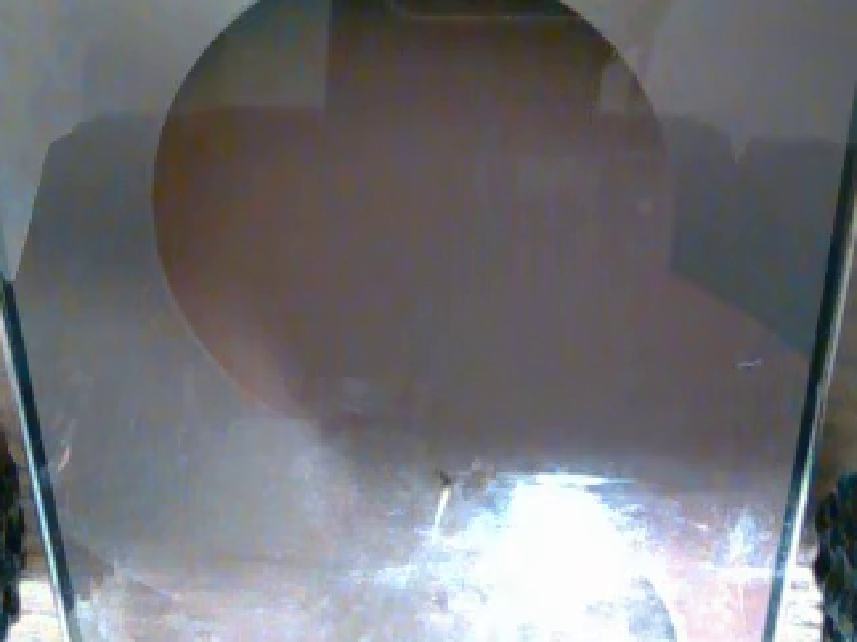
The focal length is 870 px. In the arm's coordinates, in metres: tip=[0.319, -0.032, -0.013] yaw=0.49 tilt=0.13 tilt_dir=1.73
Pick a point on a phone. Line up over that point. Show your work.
Phone: pixel (417, 9)
Where the gripper would land: (431, 524)
Error right in the image ≈ -0.002 m
Error up in the image ≈ 0.056 m
Image right, in the arm's axes = (cos(yaw), sin(yaw)) = (cos(0.49), sin(0.49)) = (0.882, 0.471)
Image up, in the arm's axes = (-sin(yaw), cos(yaw)) = (-0.471, 0.882)
Move = error right × image right + error up × image up = -0.002 × (0.882, 0.471) + 0.056 × (-0.471, 0.882) = (-0.028, 0.048) m
New position = tip + move = (0.319, -0.032) + (-0.028, 0.048) = (0.291, 0.016) m
Length of the move = √((-0.028)² + 0.048²) = 0.056 m
Lined up already (within 0.02 m)? 0.056 ≥ 0.02, so no
